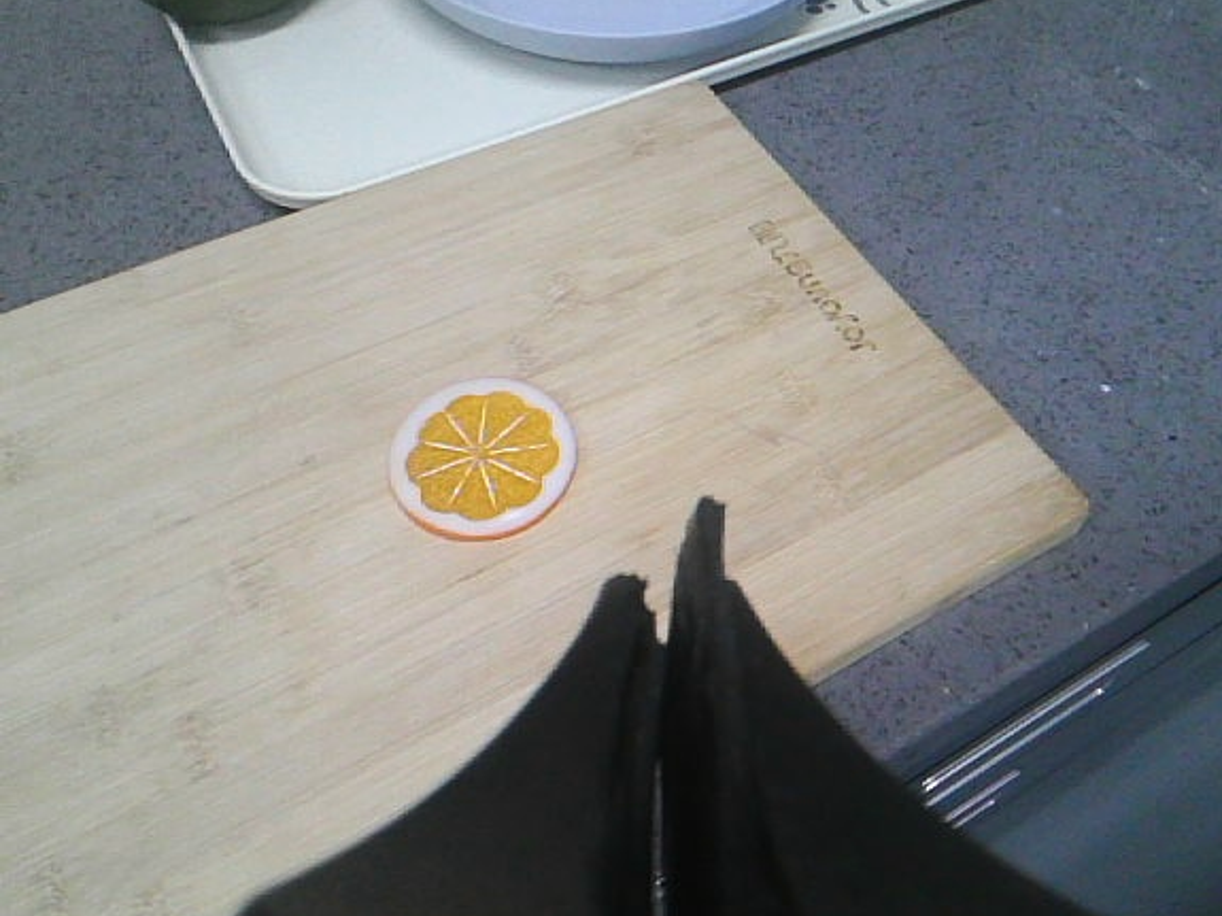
I'm wondering whether the orange slice is less wide than 5 inches.
a. No
b. Yes
b
Identify the one closer to the camera: the tray at 347,96 or the orange slice.
a. the orange slice
b. the tray
a
Can you estimate how far the tray at 347,96 is from the wooden cutting board at 247,659?
a. 10.1 inches
b. 4.8 inches
a
